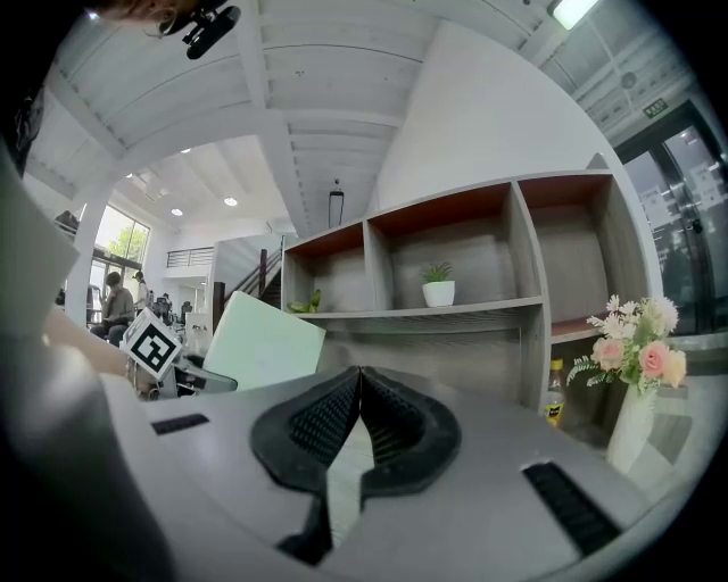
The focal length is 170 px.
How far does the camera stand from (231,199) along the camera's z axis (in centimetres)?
351.9

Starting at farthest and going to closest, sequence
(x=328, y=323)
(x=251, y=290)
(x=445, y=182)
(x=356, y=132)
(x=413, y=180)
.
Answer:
1. (x=251, y=290)
2. (x=356, y=132)
3. (x=413, y=180)
4. (x=445, y=182)
5. (x=328, y=323)

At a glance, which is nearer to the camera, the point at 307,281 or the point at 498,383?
the point at 498,383

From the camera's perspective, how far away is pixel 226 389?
0.202 meters

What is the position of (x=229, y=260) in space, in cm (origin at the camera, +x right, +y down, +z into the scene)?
(-262.0, -46.9, 281.1)

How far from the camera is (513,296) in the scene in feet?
1.015

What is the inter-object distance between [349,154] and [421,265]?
81.17 inches

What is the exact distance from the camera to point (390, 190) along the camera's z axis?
1.692 metres

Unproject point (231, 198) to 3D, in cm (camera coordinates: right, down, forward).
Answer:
(-342.4, -224.5, 348.9)

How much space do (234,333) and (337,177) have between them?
2.480 metres

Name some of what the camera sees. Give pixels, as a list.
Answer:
- green box [264, 341]

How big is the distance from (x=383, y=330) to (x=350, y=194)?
8.603 feet

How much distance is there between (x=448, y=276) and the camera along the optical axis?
1.283 ft

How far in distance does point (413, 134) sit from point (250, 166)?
11.124ft

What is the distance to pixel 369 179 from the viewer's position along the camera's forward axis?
2221 mm

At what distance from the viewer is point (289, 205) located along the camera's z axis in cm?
239.2

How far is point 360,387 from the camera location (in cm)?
10.2

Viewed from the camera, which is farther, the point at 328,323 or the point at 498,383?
the point at 328,323
